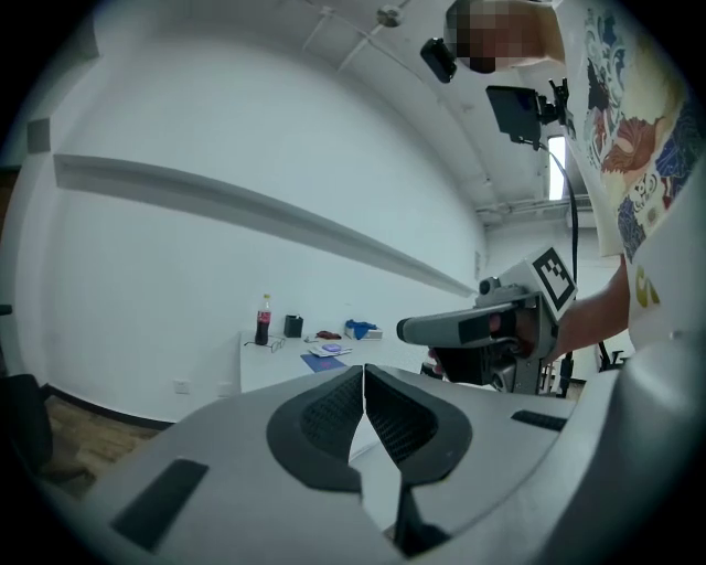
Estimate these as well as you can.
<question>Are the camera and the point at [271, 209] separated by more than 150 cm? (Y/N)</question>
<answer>N.</answer>
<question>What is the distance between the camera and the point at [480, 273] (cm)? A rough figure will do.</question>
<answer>287 cm.</answer>
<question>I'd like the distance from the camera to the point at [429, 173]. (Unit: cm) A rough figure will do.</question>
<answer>170 cm.</answer>
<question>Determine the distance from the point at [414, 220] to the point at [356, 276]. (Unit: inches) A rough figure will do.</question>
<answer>31 in.</answer>
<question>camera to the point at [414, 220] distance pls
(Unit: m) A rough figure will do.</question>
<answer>1.50 m.</answer>
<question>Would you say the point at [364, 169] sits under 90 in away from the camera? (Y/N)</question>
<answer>Y.</answer>
